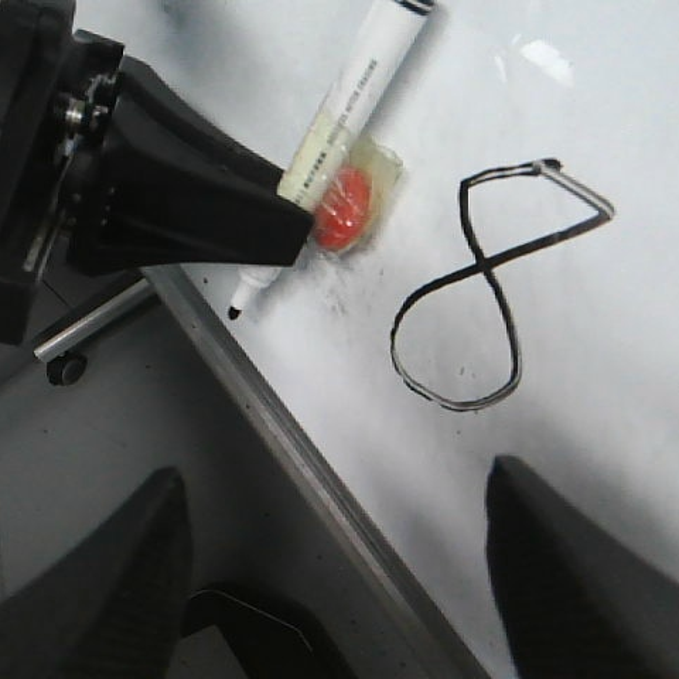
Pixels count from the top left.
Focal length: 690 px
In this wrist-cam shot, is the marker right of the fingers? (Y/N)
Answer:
Y
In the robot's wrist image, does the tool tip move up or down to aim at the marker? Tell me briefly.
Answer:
I'd say up.
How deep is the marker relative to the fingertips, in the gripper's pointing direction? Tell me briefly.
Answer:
5.1 inches ahead.
